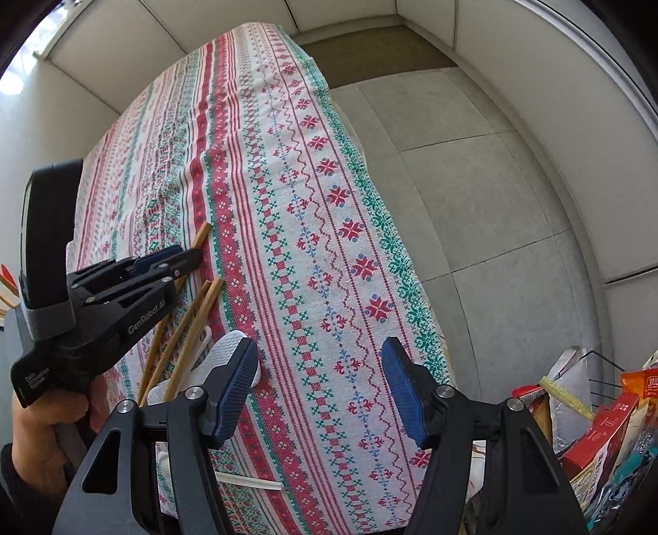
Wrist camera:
Operator: Give me the depth of the thin white stick at (246,479). Measure in millimeters.
Robot: Roughly 160 millimeters
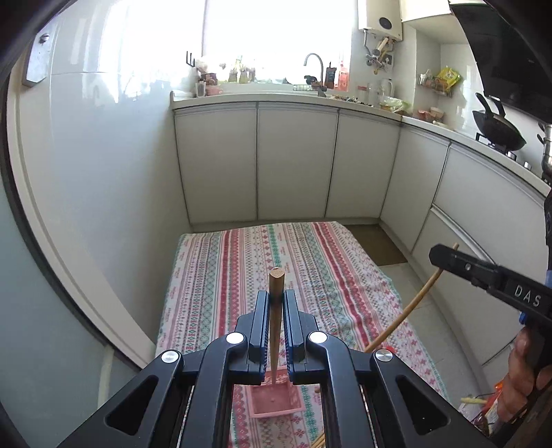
Operator: Give me the depth of the surface at (251,421). Measure in millimeters.
Robot: Roughly 272 millimeters
